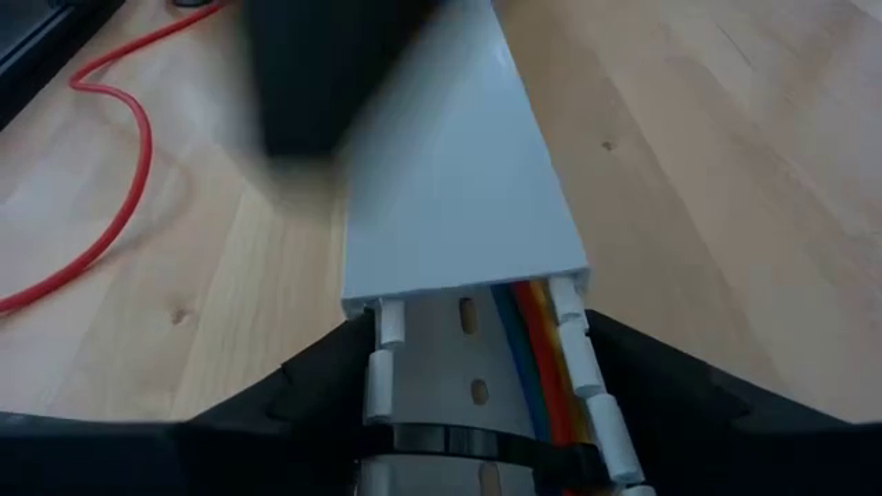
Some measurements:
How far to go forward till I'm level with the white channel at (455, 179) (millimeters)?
About 19mm.
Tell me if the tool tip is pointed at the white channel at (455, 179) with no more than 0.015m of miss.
No.
